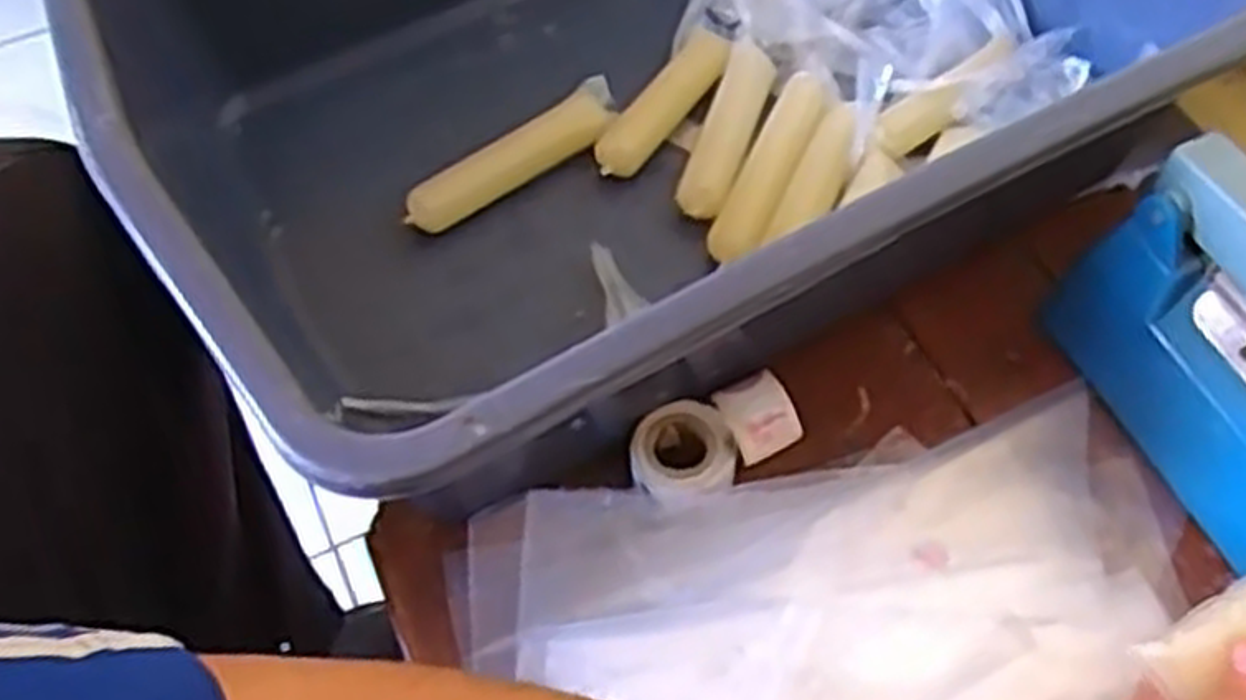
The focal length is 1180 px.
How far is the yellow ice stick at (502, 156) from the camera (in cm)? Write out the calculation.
Edges: (406, 226), (611, 99)
True size ~ 12.7 cm
Size in the image = sqrt((611 - 406)**2 + (226 - 99)**2) = 241 px
Depth = focal length * true size / size in the image = 1180 * 12.7 / 241 = 62.2 cm
